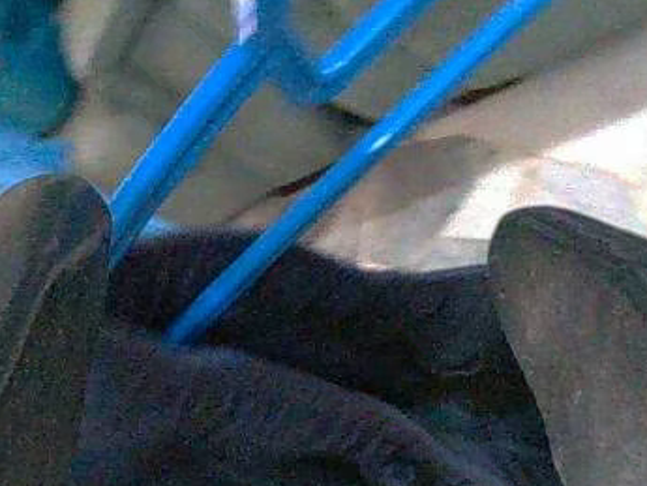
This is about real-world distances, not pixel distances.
Between the point at (x=117, y=239) and the point at (x=619, y=387), the distance is 7.7cm.
Between the point at (x=619, y=387) and the point at (x=544, y=181), the nearer to the camera turns out to be the point at (x=619, y=387).
The point at (x=38, y=197) and the point at (x=544, y=181) sit about 98.1cm from each other.
The depth at the point at (x=117, y=10) is 94.9cm.
Seen from the camera, the point at (x=117, y=239) lies at a depth of 11.9cm.
The point at (x=285, y=451) has a depth from the camera of 11.0cm.
In camera coordinates, the point at (x=261, y=267) has a depth of 11.5cm.
